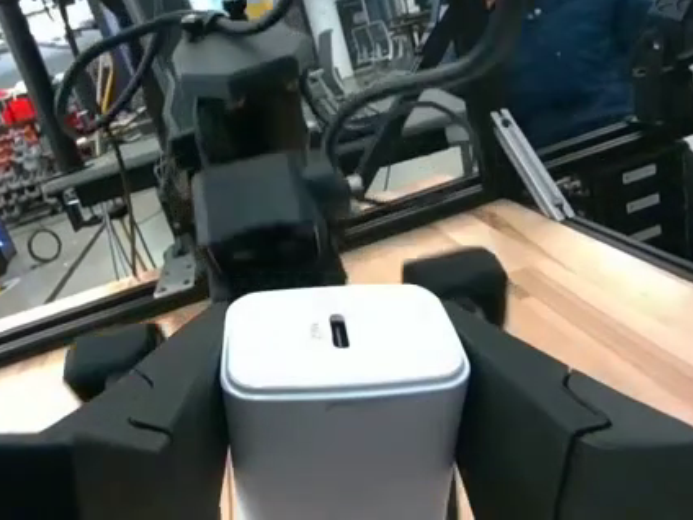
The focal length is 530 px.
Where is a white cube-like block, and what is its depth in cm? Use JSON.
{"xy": [345, 360], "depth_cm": 7.8}
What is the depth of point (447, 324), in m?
0.085
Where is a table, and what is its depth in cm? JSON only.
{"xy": [630, 311], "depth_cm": 37.5}
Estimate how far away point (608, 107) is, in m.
1.137
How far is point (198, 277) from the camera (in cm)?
63.8
